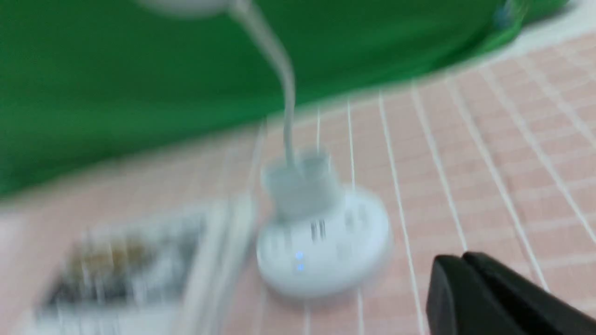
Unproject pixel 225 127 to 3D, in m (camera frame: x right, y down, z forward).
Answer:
(-0.135, -0.080, 0.701)

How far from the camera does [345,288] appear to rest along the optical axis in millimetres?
363

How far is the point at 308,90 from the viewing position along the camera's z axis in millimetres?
656

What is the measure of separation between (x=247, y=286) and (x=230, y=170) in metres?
0.224

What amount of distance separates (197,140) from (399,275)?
458 millimetres

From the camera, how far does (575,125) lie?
0.429 meters

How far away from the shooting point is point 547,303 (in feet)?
0.283

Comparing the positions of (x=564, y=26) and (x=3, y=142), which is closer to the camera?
(x=564, y=26)

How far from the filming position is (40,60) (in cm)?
63.6

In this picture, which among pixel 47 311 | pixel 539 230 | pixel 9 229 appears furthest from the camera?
pixel 9 229

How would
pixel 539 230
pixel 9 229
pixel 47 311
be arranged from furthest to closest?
pixel 9 229 → pixel 47 311 → pixel 539 230

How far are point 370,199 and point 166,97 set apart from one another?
41.4cm

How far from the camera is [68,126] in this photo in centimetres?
71.8

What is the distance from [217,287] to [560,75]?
459mm

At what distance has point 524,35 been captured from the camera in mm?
596

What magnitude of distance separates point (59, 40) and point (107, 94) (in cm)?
9.9

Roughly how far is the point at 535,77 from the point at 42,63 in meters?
0.688

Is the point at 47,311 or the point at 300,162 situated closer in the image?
the point at 300,162

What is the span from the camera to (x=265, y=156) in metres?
0.600

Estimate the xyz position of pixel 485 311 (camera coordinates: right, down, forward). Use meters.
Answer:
(0.036, 0.028, 0.087)

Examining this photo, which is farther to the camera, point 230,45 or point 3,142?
point 3,142

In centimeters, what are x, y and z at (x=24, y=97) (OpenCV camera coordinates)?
(-45.3, -12.4, 68.1)

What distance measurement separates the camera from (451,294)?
9.1 centimetres
